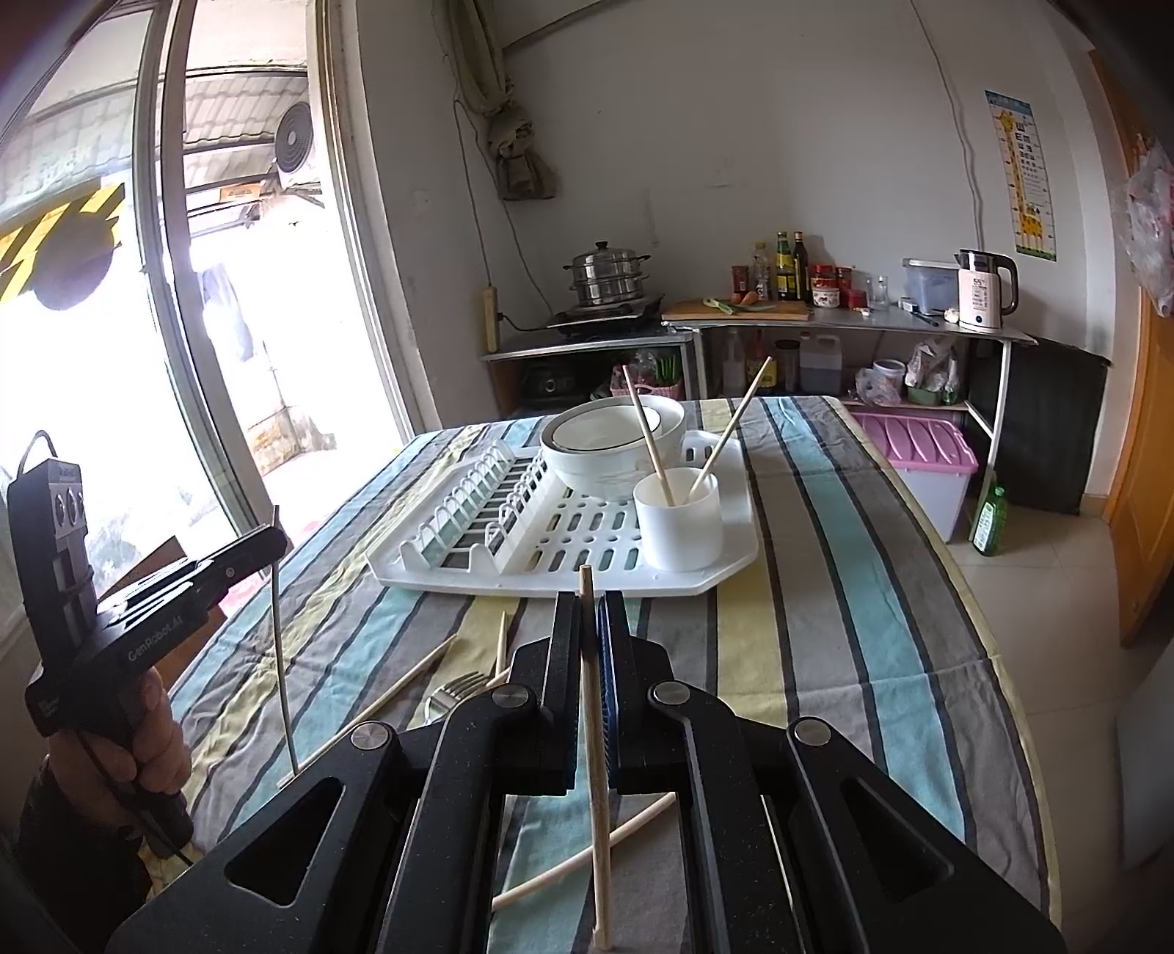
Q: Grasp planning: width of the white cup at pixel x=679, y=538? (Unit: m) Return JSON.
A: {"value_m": 0.063}
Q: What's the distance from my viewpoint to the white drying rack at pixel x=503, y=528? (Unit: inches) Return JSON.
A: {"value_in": 16.7}
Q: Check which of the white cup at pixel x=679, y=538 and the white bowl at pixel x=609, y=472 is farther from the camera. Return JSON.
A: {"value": "white bowl"}
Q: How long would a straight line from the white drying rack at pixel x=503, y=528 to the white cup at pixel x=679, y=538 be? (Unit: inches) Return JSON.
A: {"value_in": 6.8}
